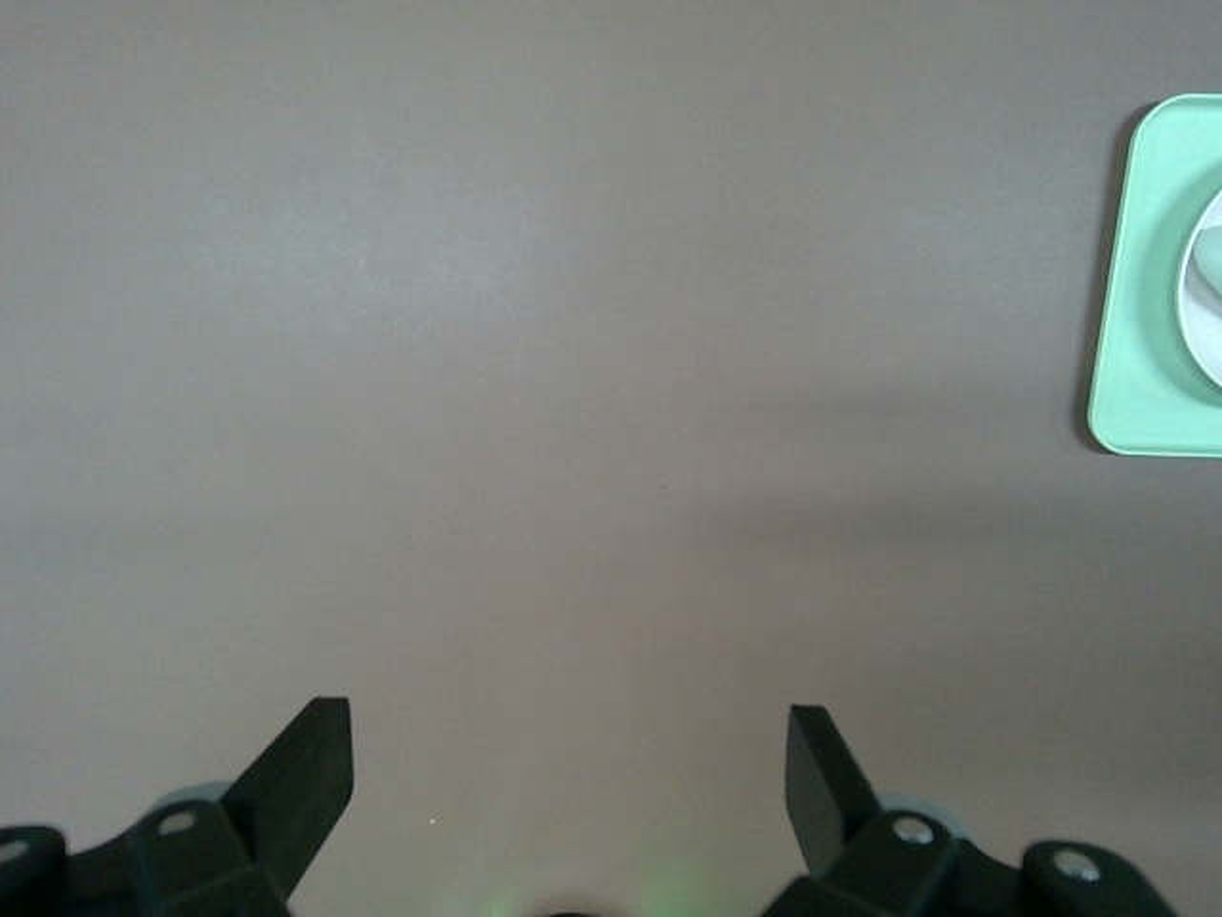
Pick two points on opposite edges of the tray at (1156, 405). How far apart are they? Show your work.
Real size ≈ 25.9 cm
Opposite edges: (1155, 109), (1155, 453)
Size in pixels = 453 − 109 = 344 px
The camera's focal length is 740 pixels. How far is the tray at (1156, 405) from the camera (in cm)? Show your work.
Distance = focal length × real size / size in pixels = 740 × 25.9 / 344 = 55.7 cm
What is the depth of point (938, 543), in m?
0.616
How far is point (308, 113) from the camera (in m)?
0.568
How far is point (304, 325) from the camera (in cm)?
60.0
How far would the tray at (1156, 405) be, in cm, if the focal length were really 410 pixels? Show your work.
Distance = focal length × real size / size in pixels = 410 × 25.9 / 344 = 30.9 cm
